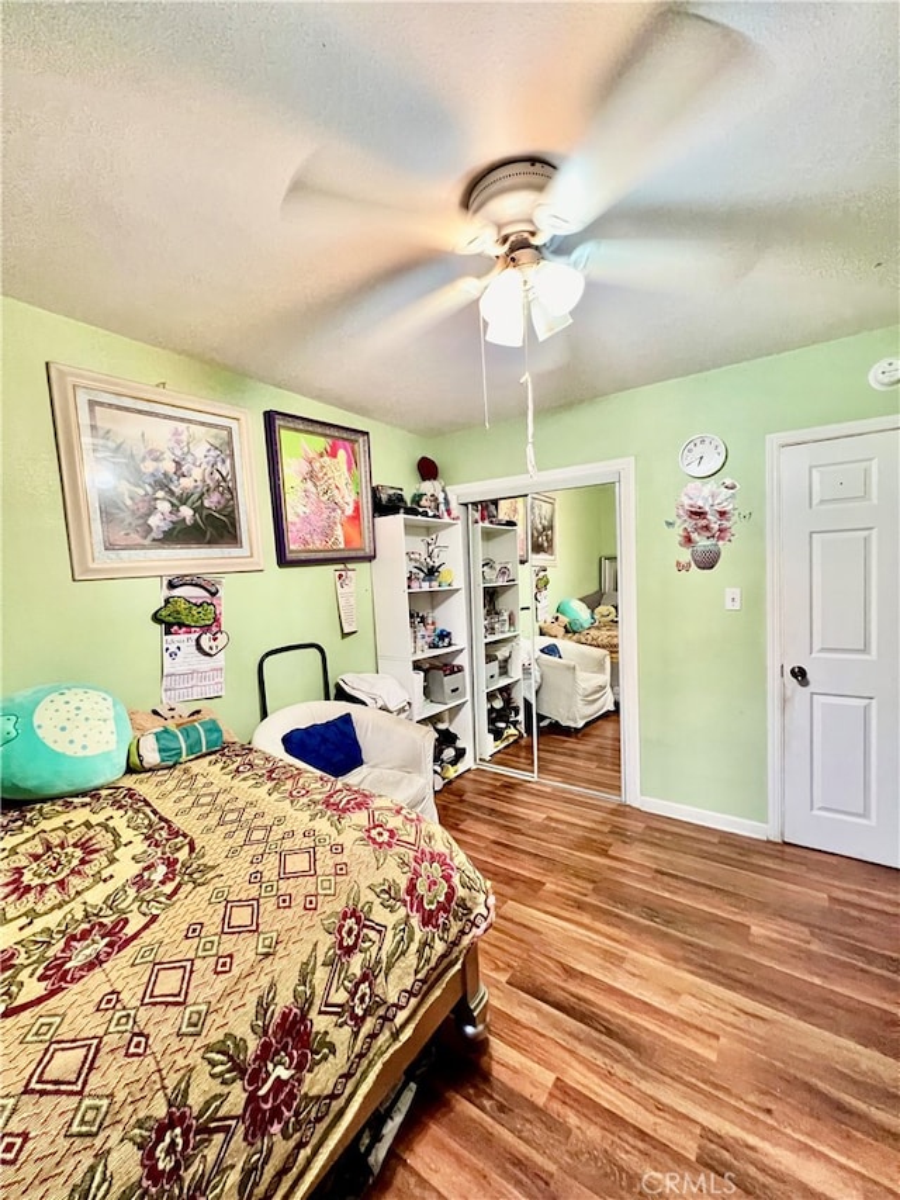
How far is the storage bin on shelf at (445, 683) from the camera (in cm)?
323.2
